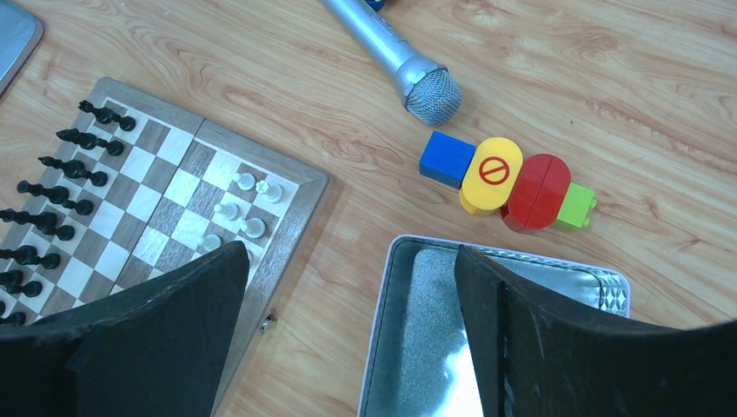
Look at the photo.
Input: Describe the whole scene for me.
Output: A wood-grain surface holds a chessboard with dark and pale pieces, a microphone, a row of colorful toy blocks and a silvery tray. Two dark gripper fingers reach in from the bottom of the view. Part of another grey object shows at the top left corner.
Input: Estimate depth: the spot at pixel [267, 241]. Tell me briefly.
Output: Its depth is about 33.1cm.
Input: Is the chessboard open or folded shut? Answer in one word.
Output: Open
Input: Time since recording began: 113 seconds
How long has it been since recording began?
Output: It has been 113 seconds since recording began.
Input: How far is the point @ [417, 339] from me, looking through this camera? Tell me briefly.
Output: That's 31.6cm.
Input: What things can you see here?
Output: There is a chessboard with pieces, a microphone, blue, yellow, red and green toy blocks, a silvery tray, and two dark gripper fingers.
